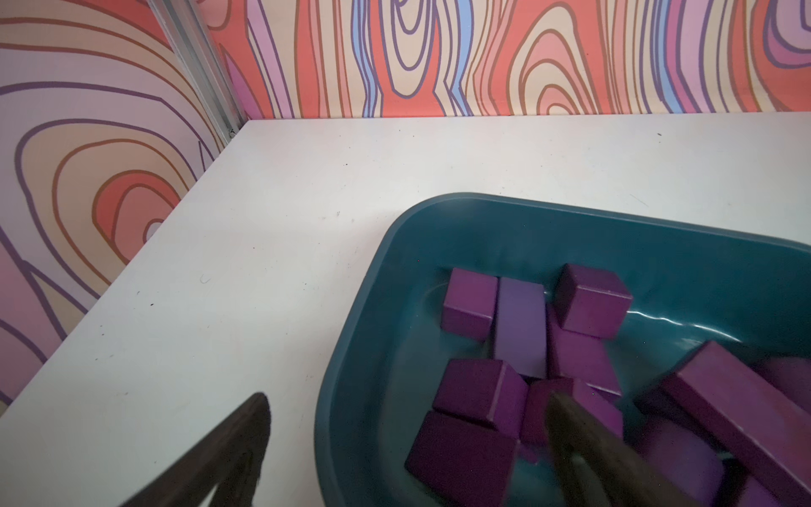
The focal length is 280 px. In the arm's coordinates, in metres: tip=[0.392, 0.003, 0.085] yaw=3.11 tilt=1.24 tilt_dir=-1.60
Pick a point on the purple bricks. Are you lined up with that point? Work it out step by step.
Purple bricks: pixel (478, 390)
Spot straight below the gripper: (410, 454)
Gap right in the picture ≈ 0.035 m
Gap up in the picture ≈ 0.022 m
Picture right, in the arm's axes = (cos(yaw), sin(yaw)) = (cos(3.11), sin(3.11)) = (-1.000, 0.032)
Picture up, in the arm's axes = (-sin(yaw), cos(yaw)) = (-0.032, -1.000)
Move = gap right * picture right + gap up * picture up = 0.035 * (-1.000, 0.032) + 0.022 * (-0.032, -1.000) = (-0.036, -0.021) m
New position = tip + move = (0.392, 0.003) + (-0.036, -0.021) = (0.356, -0.018) m
Length of the move = sqrt((-0.036)^2 + (-0.021)^2) = 0.042 m
Lined up (within 0.02 m)? 0.042 >= 0.02, so no
